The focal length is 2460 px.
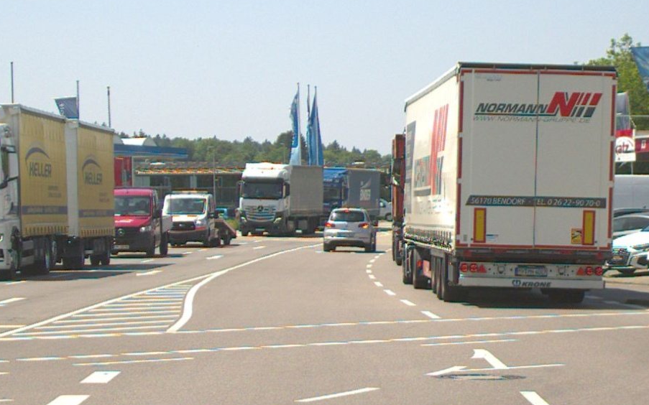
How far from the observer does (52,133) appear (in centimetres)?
5834

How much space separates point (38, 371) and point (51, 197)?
116 feet

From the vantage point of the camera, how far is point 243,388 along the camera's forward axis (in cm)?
2069

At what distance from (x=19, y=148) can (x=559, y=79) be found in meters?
19.2

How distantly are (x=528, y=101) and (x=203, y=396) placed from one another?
65.7ft

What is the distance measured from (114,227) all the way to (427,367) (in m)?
45.8

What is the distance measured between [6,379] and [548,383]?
15.7 ft

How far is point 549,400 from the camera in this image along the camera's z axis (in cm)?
1942

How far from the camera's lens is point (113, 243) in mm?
69533

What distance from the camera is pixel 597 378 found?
855 inches

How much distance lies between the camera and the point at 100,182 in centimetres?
6652

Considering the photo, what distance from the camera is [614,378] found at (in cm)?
2170

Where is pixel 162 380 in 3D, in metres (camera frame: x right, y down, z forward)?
(-1.42, 1.55, 21.53)

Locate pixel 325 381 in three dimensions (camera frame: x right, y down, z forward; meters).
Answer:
(0.01, 1.55, 21.34)

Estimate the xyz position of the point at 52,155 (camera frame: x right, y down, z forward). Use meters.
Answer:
(-6.42, -1.10, 58.07)

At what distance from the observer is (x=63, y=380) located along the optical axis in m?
21.6

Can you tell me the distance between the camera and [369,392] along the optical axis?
20.1 meters
